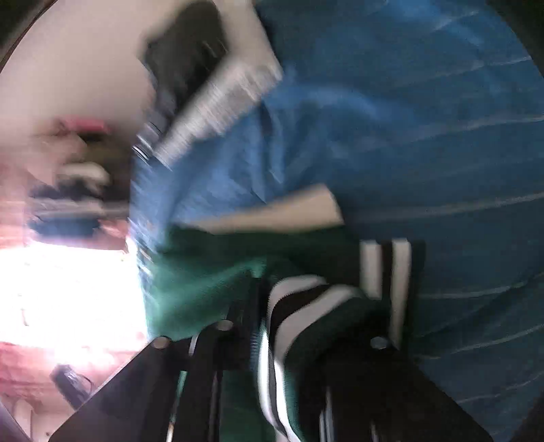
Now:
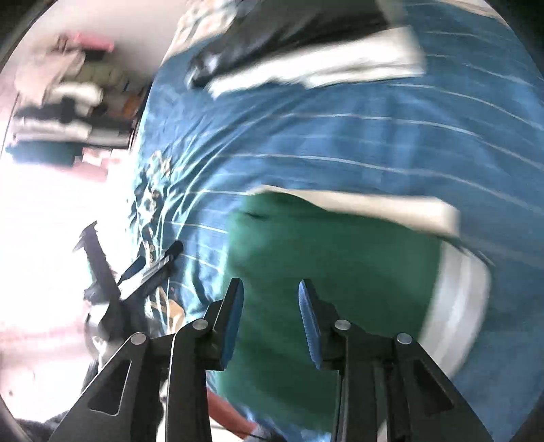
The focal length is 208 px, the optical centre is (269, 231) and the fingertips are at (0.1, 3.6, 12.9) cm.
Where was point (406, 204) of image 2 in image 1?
[283, 207]
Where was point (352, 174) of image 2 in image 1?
[244, 194]
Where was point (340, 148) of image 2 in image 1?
[234, 173]
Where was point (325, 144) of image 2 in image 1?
[225, 175]
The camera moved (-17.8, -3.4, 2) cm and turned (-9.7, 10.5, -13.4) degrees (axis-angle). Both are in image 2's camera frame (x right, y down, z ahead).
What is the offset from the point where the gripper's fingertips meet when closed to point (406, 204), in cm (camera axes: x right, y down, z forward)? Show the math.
In image 1: (283, 207)
Lens distortion: too large to triangulate
Estimated depth ≈ 19.8 cm
Right of the camera ≈ 15.5 cm
Down from the camera ≈ -3.0 cm
Offset = (right, down, depth) - fingertips = (15.5, -3.0, 19.8) - (0.1, 3.6, 12.9) = (15.4, -6.6, 6.9) cm
Between the fingers? no
